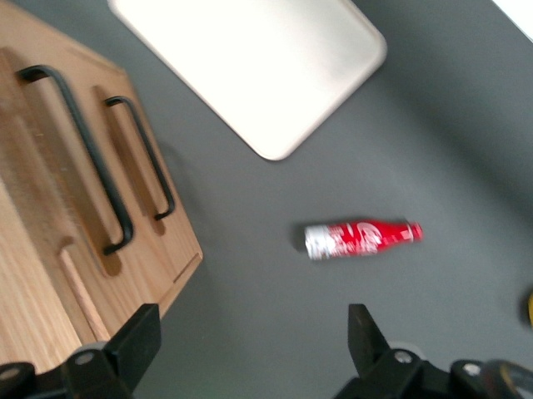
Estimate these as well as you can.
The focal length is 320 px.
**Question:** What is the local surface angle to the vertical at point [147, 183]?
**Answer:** Roughly 0°

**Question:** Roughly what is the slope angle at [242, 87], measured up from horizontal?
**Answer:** Roughly 1°

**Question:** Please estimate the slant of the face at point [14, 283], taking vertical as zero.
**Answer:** Roughly 87°

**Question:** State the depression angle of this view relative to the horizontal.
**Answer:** Roughly 81°

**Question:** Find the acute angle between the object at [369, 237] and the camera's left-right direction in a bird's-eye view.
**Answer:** Roughly 7°

